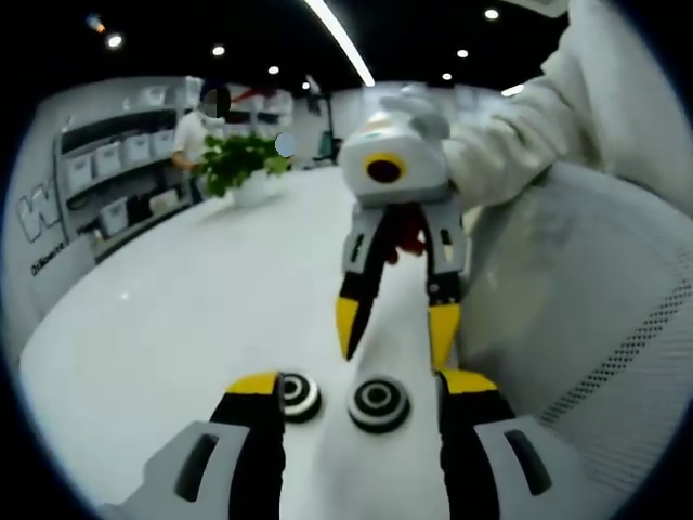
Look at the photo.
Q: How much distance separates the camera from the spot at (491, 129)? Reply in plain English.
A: In camera coordinates, the spot at (491, 129) has a depth of 18.0cm.
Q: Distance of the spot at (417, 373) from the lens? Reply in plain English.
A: The picture puts the spot at (417, 373) at a depth of 17.4cm.
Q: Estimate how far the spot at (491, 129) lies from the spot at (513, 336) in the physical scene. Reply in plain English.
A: The actual distance between the spot at (513, 336) and the spot at (491, 129) is close to 20.8cm.
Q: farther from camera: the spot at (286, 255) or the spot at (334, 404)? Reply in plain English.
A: Of the spot at (286, 255) and the spot at (334, 404), the one sitting further away is the spot at (286, 255).
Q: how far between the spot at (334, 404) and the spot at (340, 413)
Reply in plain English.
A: The estimated distance from the spot at (340, 413) to the spot at (334, 404) is 1.0cm.
